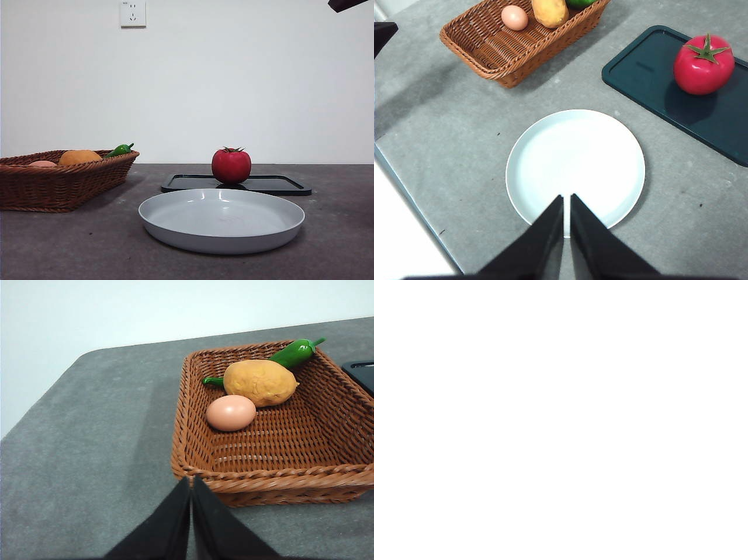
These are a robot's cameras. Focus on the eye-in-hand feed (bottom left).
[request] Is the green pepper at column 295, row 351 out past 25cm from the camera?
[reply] Yes.
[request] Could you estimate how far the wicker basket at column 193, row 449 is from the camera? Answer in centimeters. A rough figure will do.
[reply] Approx. 25cm.
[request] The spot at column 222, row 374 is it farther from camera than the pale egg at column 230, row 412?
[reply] Yes.
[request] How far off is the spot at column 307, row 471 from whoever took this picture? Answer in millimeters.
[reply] Approx. 192mm.
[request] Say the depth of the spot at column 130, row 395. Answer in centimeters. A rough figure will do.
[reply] Approx. 46cm.
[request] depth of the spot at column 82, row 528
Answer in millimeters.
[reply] Approx. 247mm.
